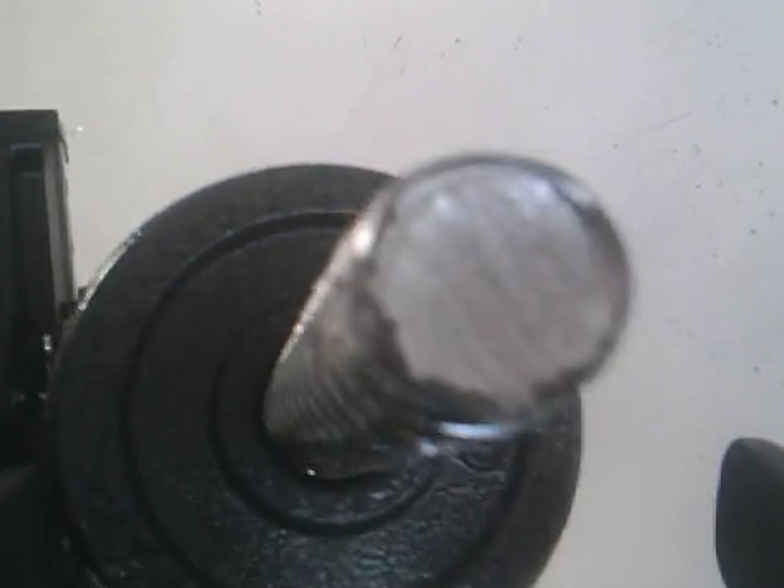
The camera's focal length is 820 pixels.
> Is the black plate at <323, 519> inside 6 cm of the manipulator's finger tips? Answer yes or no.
Yes
